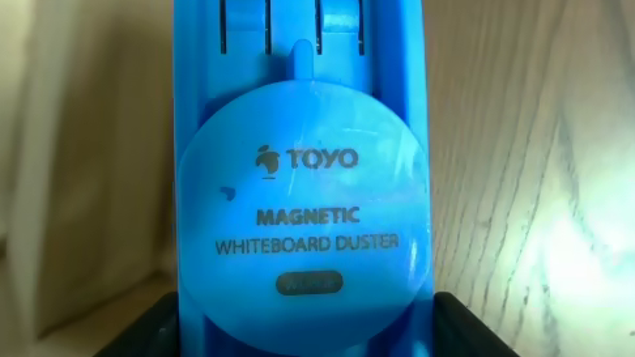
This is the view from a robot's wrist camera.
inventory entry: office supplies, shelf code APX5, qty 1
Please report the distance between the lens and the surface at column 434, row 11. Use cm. About 24.9 centimeters.
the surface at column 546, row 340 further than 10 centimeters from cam Yes.
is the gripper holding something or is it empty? it looks like it's holding the blue item between its dark fingers.
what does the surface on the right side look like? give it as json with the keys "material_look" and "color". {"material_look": "wood grain", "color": "brown"}
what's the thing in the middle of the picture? it's a blue toyo magnetic whiteboard duster.
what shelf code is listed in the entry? APX5
